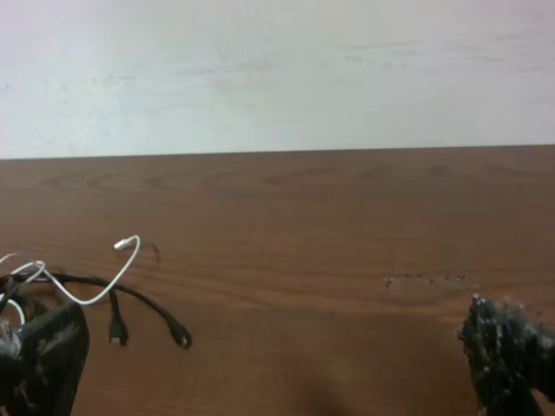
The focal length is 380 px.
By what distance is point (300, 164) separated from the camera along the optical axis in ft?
1.87

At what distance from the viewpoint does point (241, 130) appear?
0.62 m

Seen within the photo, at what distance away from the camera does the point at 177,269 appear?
39.4cm

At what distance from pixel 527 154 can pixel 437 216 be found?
20.7 cm

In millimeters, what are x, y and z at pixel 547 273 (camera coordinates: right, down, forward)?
(235, 57, 331)

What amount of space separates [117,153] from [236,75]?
0.928 feet

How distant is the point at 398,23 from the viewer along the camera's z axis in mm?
495

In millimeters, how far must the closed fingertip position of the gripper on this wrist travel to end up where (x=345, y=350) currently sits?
216

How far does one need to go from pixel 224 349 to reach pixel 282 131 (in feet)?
1.27

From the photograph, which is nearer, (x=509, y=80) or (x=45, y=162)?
(x=509, y=80)

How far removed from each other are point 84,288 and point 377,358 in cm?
29.6

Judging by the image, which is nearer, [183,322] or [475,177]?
[183,322]

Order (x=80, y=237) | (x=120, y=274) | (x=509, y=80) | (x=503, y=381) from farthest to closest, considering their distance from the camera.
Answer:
(x=509, y=80) → (x=80, y=237) → (x=120, y=274) → (x=503, y=381)

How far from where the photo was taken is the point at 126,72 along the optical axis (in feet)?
1.98

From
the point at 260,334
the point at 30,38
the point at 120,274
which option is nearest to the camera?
the point at 260,334

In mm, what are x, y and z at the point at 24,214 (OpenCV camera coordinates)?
(-374, 9, 541)

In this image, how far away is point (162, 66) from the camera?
588 mm

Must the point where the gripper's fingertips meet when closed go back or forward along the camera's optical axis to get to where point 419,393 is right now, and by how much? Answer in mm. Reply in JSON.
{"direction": "forward", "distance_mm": 160}

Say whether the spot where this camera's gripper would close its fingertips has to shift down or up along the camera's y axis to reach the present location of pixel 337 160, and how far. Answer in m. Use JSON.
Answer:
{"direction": "up", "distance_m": 0.107}

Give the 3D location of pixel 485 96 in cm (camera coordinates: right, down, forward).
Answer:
(28.6, -15.4, 52.0)

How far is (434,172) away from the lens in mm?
504

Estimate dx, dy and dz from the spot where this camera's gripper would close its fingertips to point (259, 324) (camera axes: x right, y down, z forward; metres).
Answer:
(-0.013, 0.065, 0.226)

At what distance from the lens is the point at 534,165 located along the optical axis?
487mm

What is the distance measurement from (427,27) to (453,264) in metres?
0.32

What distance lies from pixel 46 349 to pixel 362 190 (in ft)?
1.46

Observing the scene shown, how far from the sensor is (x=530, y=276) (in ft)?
1.08

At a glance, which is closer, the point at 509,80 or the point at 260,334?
the point at 260,334
